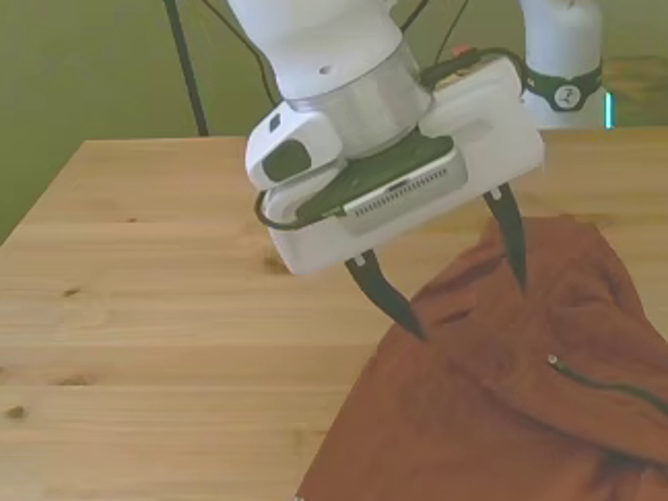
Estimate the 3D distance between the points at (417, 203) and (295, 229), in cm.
8.6
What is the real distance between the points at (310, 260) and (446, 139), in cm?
13.0
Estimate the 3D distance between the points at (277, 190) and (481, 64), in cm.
16.1
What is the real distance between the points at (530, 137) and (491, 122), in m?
0.031
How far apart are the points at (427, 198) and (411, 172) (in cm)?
2.4
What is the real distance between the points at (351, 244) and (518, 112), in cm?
15.0
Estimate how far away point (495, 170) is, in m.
0.563
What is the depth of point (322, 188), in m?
0.548
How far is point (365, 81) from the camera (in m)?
0.491
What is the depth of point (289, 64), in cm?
48.9
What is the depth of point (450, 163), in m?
0.555
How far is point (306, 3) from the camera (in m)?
0.461
